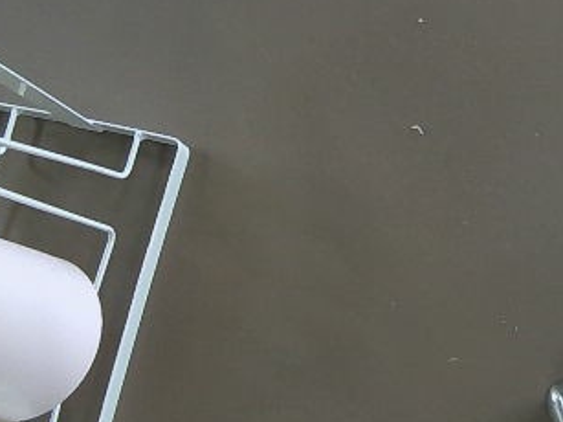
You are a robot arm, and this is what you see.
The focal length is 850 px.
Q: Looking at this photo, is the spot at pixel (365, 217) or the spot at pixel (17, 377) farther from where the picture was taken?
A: The spot at pixel (365, 217)
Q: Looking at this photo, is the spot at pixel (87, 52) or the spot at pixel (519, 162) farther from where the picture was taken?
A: The spot at pixel (87, 52)
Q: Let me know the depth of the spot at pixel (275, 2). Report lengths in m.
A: 0.491 meters
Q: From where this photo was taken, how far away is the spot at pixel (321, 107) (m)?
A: 0.472 meters
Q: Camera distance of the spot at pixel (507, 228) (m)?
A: 0.434 meters
